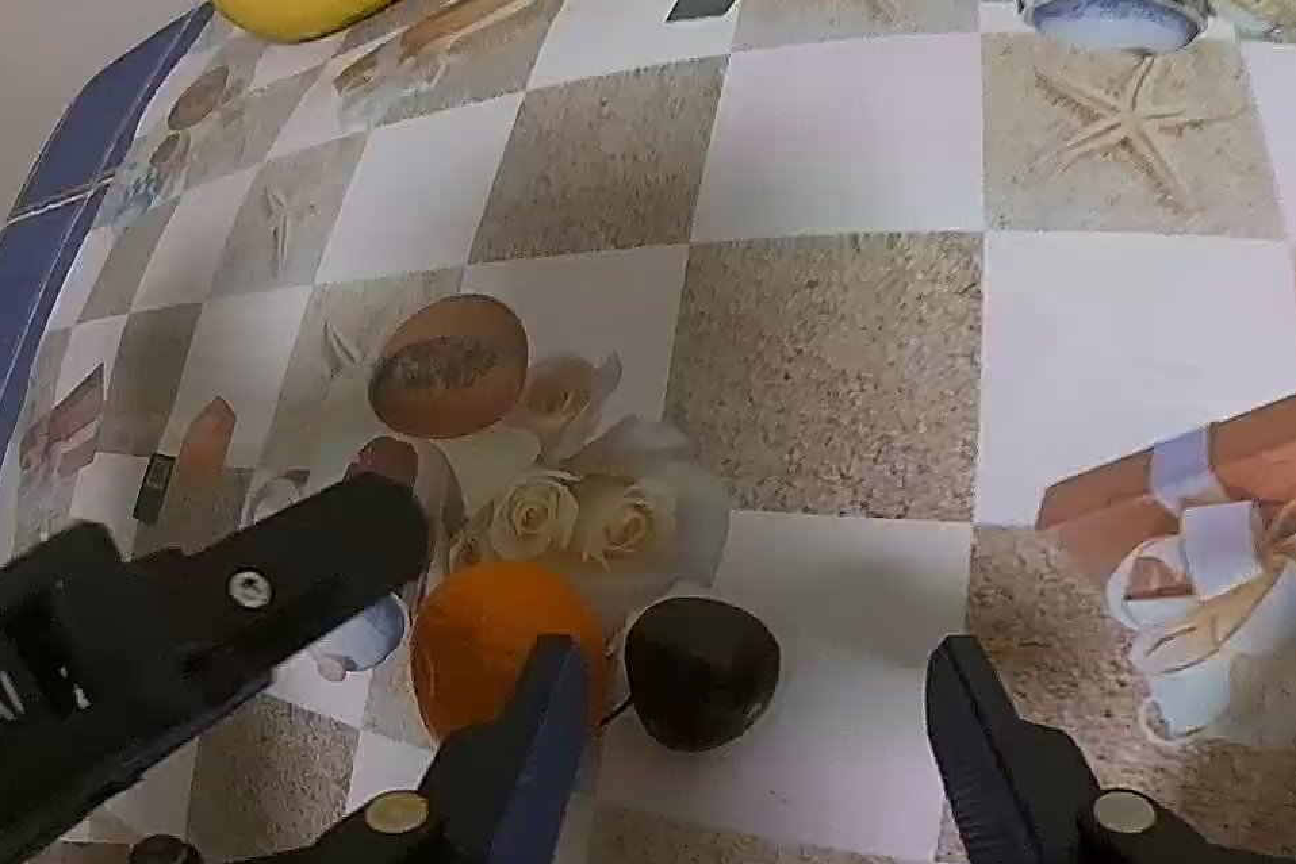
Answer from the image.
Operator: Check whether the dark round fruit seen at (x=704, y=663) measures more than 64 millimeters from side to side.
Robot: No
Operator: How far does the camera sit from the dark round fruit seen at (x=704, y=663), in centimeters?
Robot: 13.6
